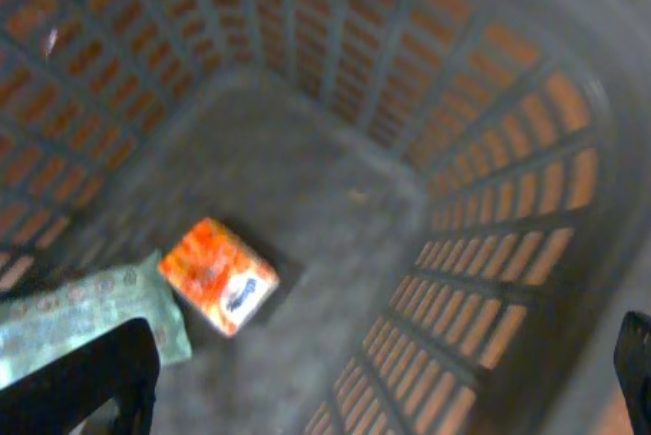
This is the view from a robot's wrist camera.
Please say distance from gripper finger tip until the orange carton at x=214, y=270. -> 274 mm, roughly.
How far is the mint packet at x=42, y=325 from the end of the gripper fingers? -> 325 mm.
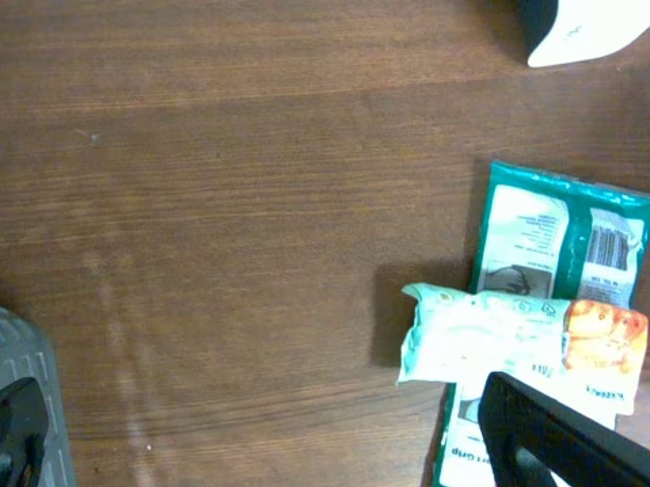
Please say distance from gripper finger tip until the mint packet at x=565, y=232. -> 360 mm, roughly.
